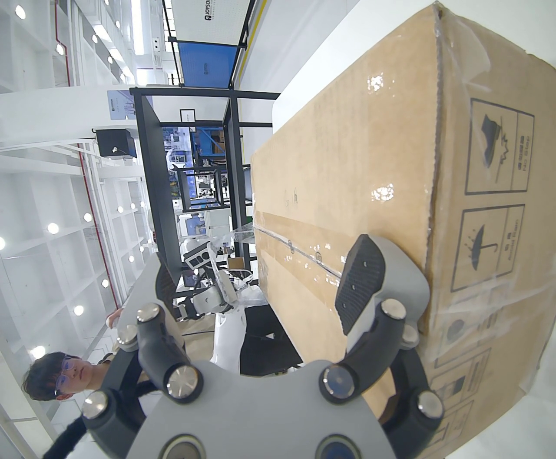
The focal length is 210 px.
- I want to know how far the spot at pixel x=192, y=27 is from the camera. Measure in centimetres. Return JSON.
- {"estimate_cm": 246.8}
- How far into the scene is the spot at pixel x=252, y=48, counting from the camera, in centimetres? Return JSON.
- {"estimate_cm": 282.4}
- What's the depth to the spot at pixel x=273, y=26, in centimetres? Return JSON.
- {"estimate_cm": 209.6}
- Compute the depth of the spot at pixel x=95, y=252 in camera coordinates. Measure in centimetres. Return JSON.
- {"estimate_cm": 428.0}
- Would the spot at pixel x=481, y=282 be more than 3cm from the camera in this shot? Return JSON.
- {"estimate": true}
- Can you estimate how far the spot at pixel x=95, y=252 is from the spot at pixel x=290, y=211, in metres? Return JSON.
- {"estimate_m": 5.510}
